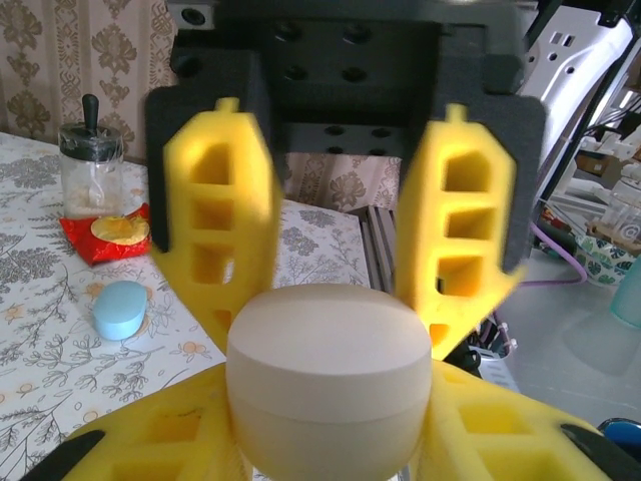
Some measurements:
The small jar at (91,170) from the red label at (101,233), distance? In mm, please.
Best guess: 73mm.
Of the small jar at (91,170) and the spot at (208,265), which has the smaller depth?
The spot at (208,265) is closest.
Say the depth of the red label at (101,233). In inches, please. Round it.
Somewhere near 17in.
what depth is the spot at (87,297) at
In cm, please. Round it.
I'd estimate 38cm.
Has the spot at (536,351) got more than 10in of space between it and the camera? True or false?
True.
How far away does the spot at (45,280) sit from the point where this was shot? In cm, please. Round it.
About 38cm.
